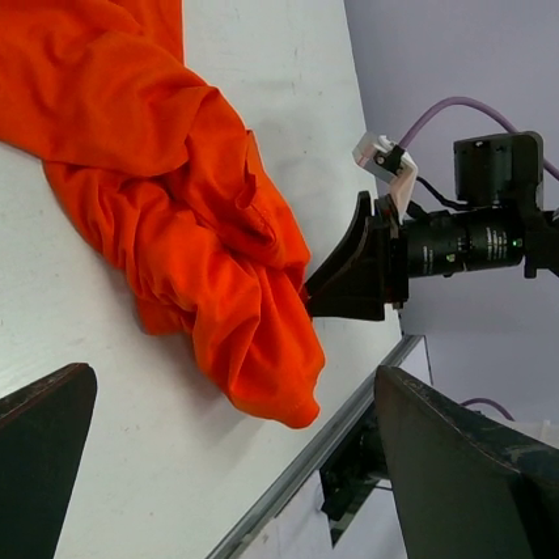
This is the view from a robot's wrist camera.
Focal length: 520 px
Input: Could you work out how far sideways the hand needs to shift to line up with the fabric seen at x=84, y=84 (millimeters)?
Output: 97 millimeters to the left
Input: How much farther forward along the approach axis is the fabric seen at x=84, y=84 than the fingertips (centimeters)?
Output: 22.4 centimeters
